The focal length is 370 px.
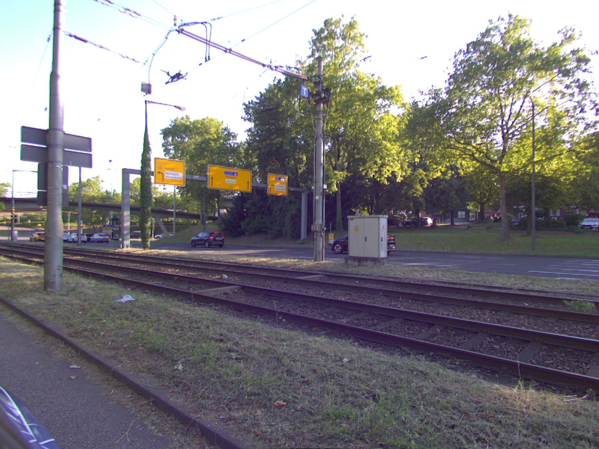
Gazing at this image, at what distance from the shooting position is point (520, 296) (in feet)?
26.5

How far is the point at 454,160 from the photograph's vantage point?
35.2 metres

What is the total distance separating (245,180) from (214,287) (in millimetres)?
25342

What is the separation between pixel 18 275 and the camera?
11285 mm

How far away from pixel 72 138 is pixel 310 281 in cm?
693

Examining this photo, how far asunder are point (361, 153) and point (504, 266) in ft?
80.6

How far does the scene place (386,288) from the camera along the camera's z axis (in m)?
10.1

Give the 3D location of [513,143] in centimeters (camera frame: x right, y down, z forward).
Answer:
(1636, -599, 2799)

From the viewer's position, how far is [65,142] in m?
8.88

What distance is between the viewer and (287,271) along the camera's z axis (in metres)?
13.2

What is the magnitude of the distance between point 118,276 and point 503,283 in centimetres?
1214

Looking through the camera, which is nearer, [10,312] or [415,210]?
[10,312]

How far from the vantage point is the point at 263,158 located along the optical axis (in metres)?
45.9

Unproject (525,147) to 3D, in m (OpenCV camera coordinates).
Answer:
(16.82, -5.54, 27.24)

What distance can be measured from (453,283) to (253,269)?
7571 millimetres

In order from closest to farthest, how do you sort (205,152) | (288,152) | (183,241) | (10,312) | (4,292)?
(10,312), (4,292), (288,152), (205,152), (183,241)

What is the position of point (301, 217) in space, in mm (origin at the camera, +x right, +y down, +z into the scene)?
(294, -689, 40336)

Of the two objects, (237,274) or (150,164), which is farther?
(150,164)

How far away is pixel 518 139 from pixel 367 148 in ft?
43.9

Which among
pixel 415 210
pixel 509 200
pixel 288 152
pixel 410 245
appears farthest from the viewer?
pixel 415 210

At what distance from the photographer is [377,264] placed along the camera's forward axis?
12.7 m

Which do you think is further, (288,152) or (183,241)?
(183,241)

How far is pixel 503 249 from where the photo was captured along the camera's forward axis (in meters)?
25.7
